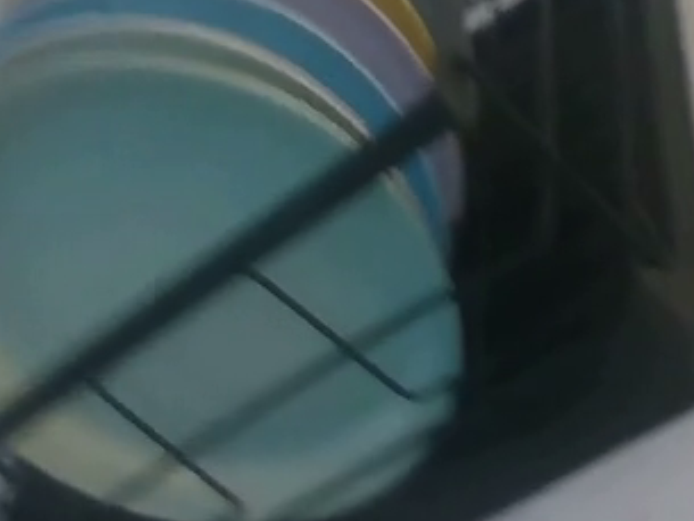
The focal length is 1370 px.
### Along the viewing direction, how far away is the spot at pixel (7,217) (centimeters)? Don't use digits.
forty-seven centimetres

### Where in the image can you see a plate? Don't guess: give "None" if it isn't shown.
(167,253)

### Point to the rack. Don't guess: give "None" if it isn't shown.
(608,185)

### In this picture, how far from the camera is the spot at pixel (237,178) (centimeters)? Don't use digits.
forty-four centimetres

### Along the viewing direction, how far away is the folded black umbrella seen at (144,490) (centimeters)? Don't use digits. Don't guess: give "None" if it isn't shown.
None

